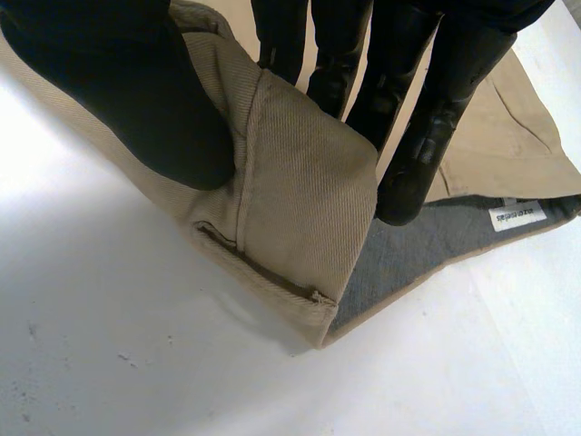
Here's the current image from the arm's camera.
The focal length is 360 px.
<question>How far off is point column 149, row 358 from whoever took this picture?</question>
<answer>Approximately 13.2 cm.</answer>
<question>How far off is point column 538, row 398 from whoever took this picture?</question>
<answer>Approximately 21.7 cm.</answer>
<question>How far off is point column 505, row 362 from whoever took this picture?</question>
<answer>Approximately 21.4 cm.</answer>
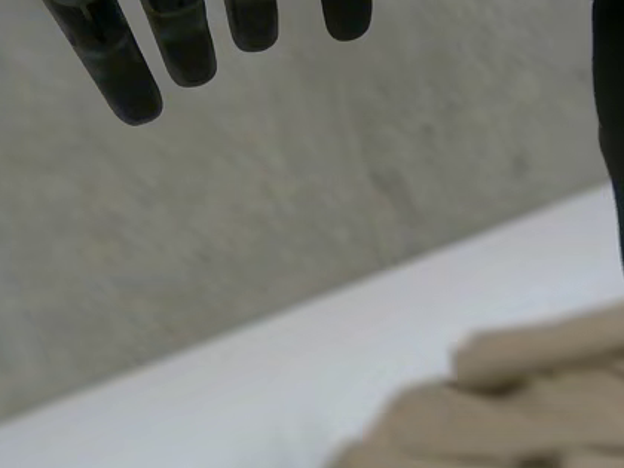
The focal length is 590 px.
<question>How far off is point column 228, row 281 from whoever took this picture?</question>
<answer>Approximately 70.1 cm.</answer>
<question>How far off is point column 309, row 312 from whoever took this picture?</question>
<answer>Approximately 70.1 cm.</answer>
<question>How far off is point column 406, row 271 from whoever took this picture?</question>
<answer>Approximately 72.5 cm.</answer>
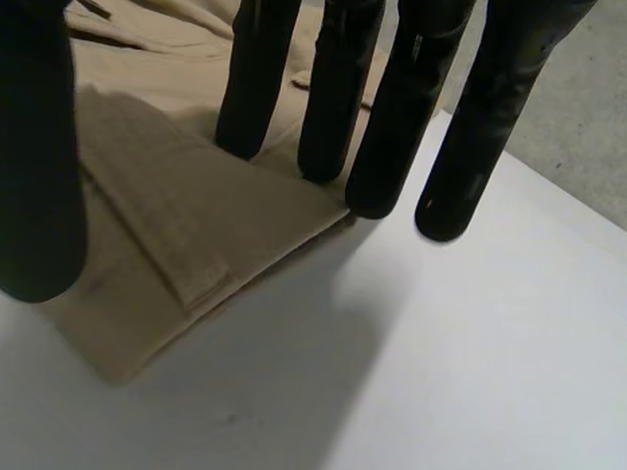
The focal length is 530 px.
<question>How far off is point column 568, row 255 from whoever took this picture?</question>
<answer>Approximately 49.2 cm.</answer>
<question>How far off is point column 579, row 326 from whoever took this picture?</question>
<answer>Approximately 41.6 cm.</answer>
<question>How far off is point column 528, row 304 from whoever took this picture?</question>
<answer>Approximately 40.6 cm.</answer>
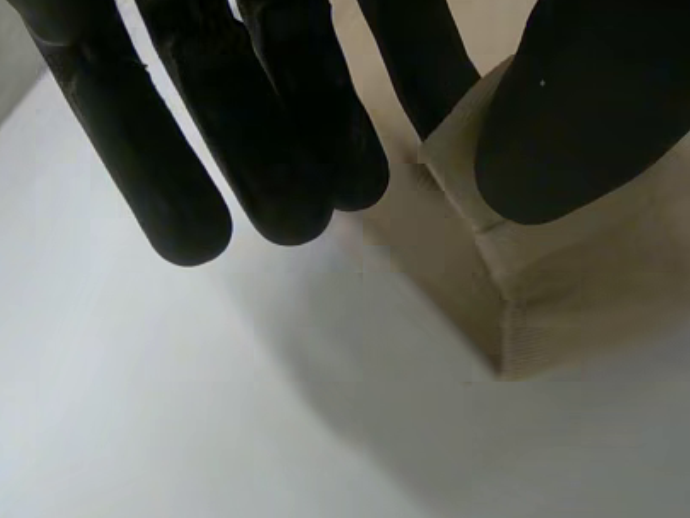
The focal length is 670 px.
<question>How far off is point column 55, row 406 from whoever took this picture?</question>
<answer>Approximately 32.5 cm.</answer>
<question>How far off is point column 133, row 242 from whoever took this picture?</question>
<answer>Approximately 36.2 cm.</answer>
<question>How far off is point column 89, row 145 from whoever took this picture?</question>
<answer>Approximately 44.3 cm.</answer>
